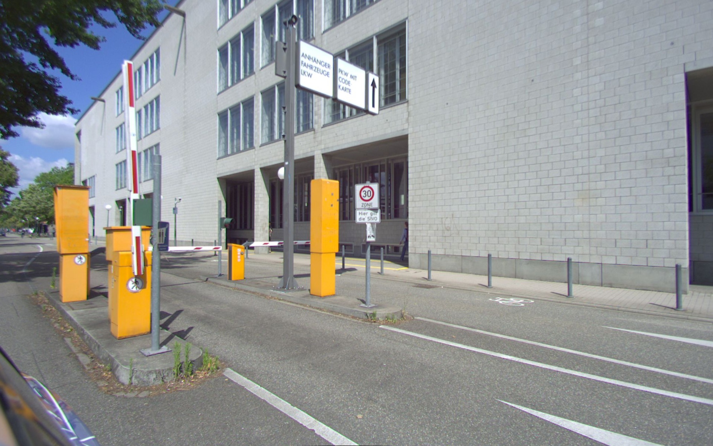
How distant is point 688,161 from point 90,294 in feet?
41.1

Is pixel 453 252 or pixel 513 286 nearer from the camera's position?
pixel 513 286

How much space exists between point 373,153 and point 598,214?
396 inches

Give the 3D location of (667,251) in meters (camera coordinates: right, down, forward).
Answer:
(7.05, 0.63, 8.26)

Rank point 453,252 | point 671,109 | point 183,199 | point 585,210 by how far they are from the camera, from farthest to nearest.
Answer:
point 183,199 → point 453,252 → point 585,210 → point 671,109

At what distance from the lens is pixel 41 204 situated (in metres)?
69.9

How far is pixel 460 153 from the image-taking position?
11.9 meters

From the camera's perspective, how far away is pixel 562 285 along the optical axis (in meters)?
8.93

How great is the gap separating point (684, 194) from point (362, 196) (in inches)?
287

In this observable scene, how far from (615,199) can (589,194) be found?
569mm

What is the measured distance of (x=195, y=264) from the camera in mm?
13992

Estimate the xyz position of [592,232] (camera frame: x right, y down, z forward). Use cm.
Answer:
(605, 26, 929)

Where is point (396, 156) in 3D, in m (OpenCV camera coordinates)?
(2.16, -3.02, 17.64)

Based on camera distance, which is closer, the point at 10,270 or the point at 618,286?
the point at 618,286

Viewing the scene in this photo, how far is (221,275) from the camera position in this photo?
393 inches

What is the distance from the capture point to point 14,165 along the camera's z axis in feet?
119

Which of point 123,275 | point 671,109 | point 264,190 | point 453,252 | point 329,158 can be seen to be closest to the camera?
point 671,109

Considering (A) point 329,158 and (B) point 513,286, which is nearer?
(B) point 513,286

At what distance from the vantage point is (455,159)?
39.5 ft

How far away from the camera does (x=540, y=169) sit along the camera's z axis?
1016 centimetres

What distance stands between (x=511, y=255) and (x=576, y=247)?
1.68 m

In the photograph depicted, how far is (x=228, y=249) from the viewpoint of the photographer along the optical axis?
955cm

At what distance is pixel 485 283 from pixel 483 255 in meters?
2.14
